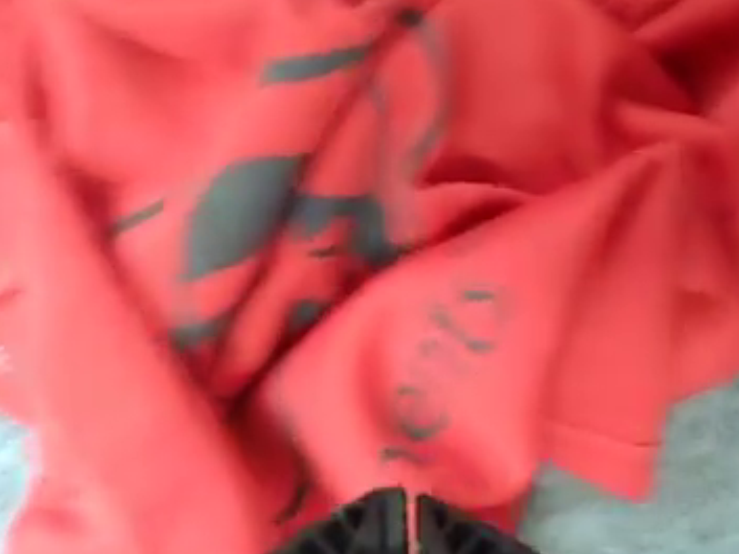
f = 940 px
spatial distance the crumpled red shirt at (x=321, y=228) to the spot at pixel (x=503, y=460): 6 cm.
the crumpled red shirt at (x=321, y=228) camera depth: 19 cm.
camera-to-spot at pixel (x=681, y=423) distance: 21 cm.
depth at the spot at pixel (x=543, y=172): 19 cm.
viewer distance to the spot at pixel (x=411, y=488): 19 cm.
